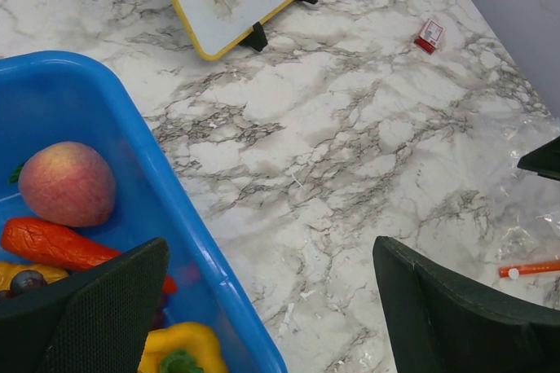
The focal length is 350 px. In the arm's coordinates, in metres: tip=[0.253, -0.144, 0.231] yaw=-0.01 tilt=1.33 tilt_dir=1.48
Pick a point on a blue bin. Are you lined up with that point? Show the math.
Blue bin: at (26, 102)
Where the gripper would land if lowered straight down: (229, 287)
Offset right in the picture ≈ -0.156 m
Offset up in the picture ≈ 0.130 m
Picture right, in the arm's axes = (cos(yaw), sin(yaw)) = (cos(-0.01), sin(-0.01)) = (1.000, -0.010)
Picture up, in the arm's axes = (-sin(yaw), cos(yaw)) = (0.010, 1.000)
Move = offset right × picture right + offset up × picture up = -0.156 × (1.000, -0.010) + 0.130 × (0.010, 1.000) = (-0.155, 0.132) m
Goal = tip + move = (0.253, -0.144) + (-0.155, 0.132) = (0.098, -0.012) m
Distance to move = √((-0.155)² + 0.132²) = 0.204 m
Lined up (within 0.02 m)? 0.204 ≥ 0.02, so no
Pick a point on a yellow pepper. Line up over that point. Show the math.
Yellow pepper: at (182, 362)
Where the gripper would land if lowered straight down: (229, 287)
Offset right in the picture ≈ -0.023 m
Offset up in the picture ≈ -0.045 m
Picture right, in the arm's axes = (cos(yaw), sin(yaw)) = (cos(-0.01), sin(-0.01)) = (1.000, -0.010)
Picture up, in the arm's axes = (-sin(yaw), cos(yaw)) = (0.010, 1.000)
Move = offset right × picture right + offset up × picture up = -0.023 × (1.000, -0.010) + (-0.045) × (0.010, 1.000) = (-0.023, -0.045) m
Goal = tip + move = (0.253, -0.144) + (-0.023, -0.045) = (0.230, -0.189) m
Distance to move = √((-0.023)² + (-0.045)²) = 0.051 m
Lined up before the move (within 0.02 m)? 0.051 ≥ 0.02, so no
